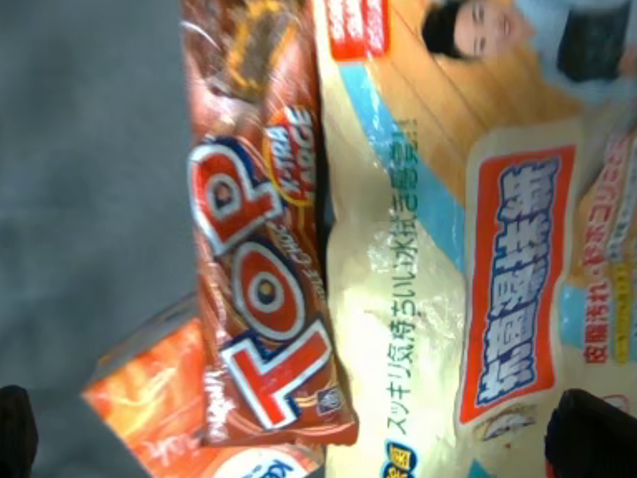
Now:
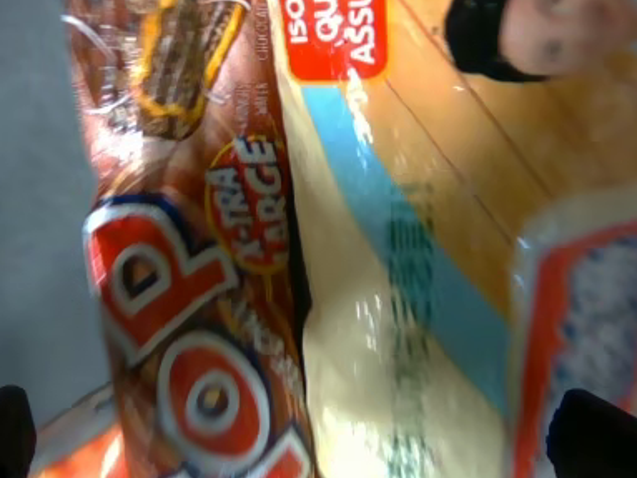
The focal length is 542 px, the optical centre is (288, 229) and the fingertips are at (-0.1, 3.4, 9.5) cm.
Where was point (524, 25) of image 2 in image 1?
[466, 29]
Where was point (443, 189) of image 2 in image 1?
[423, 123]
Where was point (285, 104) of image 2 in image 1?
[324, 77]
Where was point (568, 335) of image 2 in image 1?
[503, 225]
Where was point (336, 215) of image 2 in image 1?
[358, 141]
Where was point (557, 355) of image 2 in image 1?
[498, 239]
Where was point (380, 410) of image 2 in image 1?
[384, 284]
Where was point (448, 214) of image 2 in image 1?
[426, 139]
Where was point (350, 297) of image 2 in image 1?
[365, 198]
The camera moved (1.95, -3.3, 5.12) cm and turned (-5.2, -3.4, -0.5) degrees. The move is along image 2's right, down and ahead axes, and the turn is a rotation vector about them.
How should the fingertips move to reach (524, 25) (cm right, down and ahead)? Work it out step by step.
Same point in image 1: (466, 29)
Lens distortion: small
With the camera's turn undone = (466, 29) rotated by (5.2, 3.4, 0.5) degrees = (512, -32)
Disparity in y = -32 - 25 = -57 px
Pixels from centre = -32 - 229 = -261 px
Depth = (focal length * move down - pixels from centre * move ahead) / disparity = (542 * (-3.3) - (-261) * 5.12) / (-57) = (-1788.6 - (-1336.32)) / (-57) = -452.28 / (-57) = 7.9 cm
Right of the camera = (x - centre x) * depth / focal length = (524 - 288) * 7.9 / 542 = 3.4 cm
Down from the camera = (y - centre y) * depth / focal length = (25 - 229) * 7.9 / 542 = -3.0 cm
From the fingertips = (right, down, depth) - fingertips = (3.4, -3.0, 7.9) - (-0.1, 3.4, 9.5) = (3.5, -6.4, -1.6) cm
If I closed now, would that point be between the fingertips? no
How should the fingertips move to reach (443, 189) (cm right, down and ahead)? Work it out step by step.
Same point in image 1: (423, 123)
Lens distortion: small
With the camera's turn undone = (423, 123) rotated by (5.2, 3.4, 0.5) degrees = (462, 70)
Disparity in y = 70 - 189 = -119 px
Pixels from centre = 70 - 229 = -159 px
Depth = (focal length * move down - pixels from centre * move ahead) / disparity = (542 * (-3.3) - (-159) * 5.12) / (-119) = (-1788.6 - (-814.08)) / (-119) = -974.52 / (-119) = 8.2 cm
Right of the camera = (x - centre x) * depth / focal length = (443 - 288) * 8.2 / 542 = 2.3 cm
Down from the camera = (y - centre y) * depth / focal length = (189 - 229) * 8.2 / 542 = -0.6 cm
From the fingertips = (right, down, depth) - fingertips = (2.3, -0.6, 8.2) - (-0.1, 3.4, 9.5) = (2.4, -4.0, -1.3) cm
If I closed now, would that point be between the fingertips? no
